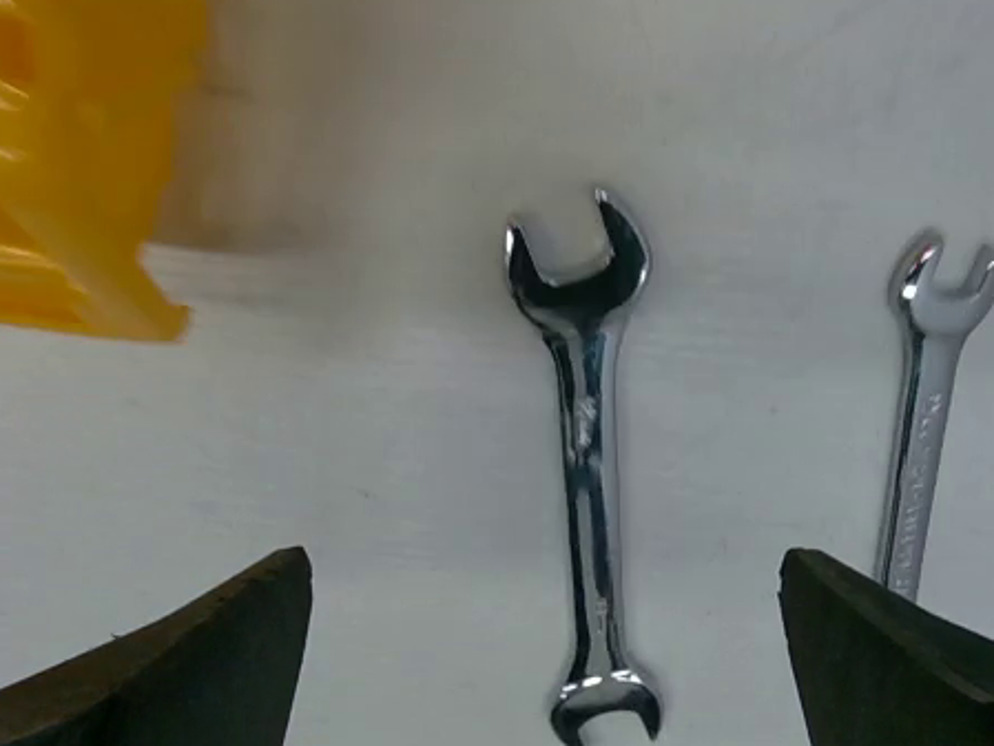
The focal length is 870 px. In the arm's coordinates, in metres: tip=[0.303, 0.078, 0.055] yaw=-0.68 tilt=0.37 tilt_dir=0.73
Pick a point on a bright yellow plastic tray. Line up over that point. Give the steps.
Bright yellow plastic tray: at (7, 209)
Where the gripper would land: (524, 397)
Error right in the image ≈ -0.071 m
Error up in the image ≈ 0.064 m
Image right, in the arm's axes = (cos(yaw), sin(yaw)) = (cos(-0.68), sin(-0.68)) = (0.778, -0.629)
Image up, in the arm's axes = (-sin(yaw), cos(yaw)) = (0.629, 0.778)
Move = error right * image right + error up * image up = -0.071 * (0.778, -0.629) + 0.064 * (0.629, 0.778) = (-0.015, 0.094) m
New position = tip + move = (0.303, 0.078) + (-0.015, 0.094) = (0.288, 0.172) m
Distance to move = sqrt((-0.015)^2 + 0.094^2) = 0.095 m
Lined up already (within 0.02 m)? 0.095 >= 0.02, so no
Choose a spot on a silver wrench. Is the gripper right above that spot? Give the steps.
Silver wrench: at (578, 317)
Where the gripper would land: (524, 397)
Error right in the image ≈ 0.013 m
Error up in the image ≈ 0.021 m
Image right, in the arm's axes = (cos(yaw), sin(yaw)) = (cos(-0.68), sin(-0.68)) = (0.778, -0.629)
Image up, in the arm's axes = (-sin(yaw), cos(yaw)) = (0.629, 0.778)
Move = error right * image right + error up * image up = 0.013 * (0.778, -0.629) + 0.021 * (0.629, 0.778) = (0.023, 0.008) m
New position = tip + move = (0.303, 0.078) + (0.023, 0.008) = (0.326, 0.086) m
Distance to move = sqrt(0.023^2 + 0.008^2) = 0.024 m
Lined up (within 0.02 m)? 0.024 >= 0.02, so no
